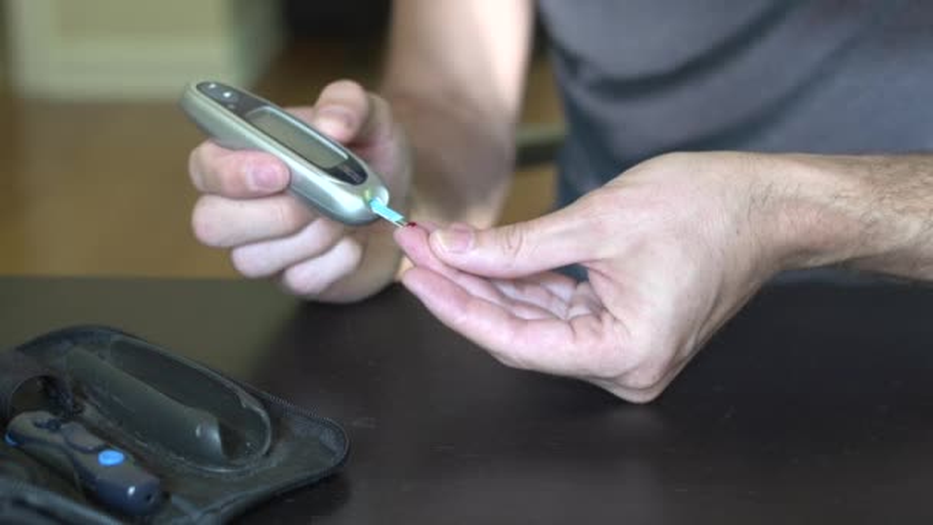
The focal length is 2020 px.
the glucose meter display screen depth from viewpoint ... 32.9 inches
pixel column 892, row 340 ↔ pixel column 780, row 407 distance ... 3.5 inches
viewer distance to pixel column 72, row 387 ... 28.9 inches
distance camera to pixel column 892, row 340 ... 32.5 inches
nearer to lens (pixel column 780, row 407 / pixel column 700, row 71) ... pixel column 780, row 407
